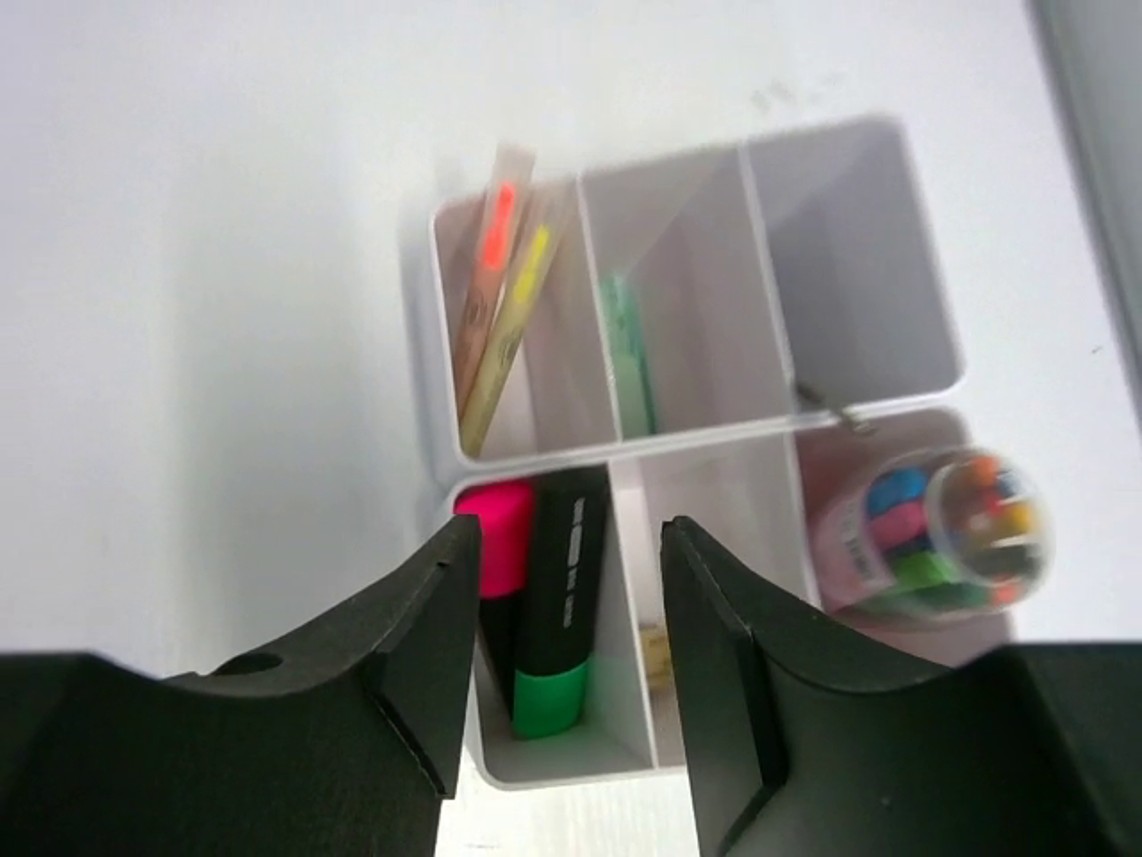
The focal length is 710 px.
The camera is 29 centimeters above the table.
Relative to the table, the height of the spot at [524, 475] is 8 centimeters.
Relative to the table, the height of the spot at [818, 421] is 12 centimeters.
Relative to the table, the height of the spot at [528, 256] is 7 centimeters.
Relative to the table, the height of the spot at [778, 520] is 10 centimeters.
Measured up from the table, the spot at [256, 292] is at 0 centimeters.
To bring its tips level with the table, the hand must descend 15 centimeters.
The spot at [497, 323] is 6 centimeters above the table.
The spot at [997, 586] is 16 centimeters above the table.
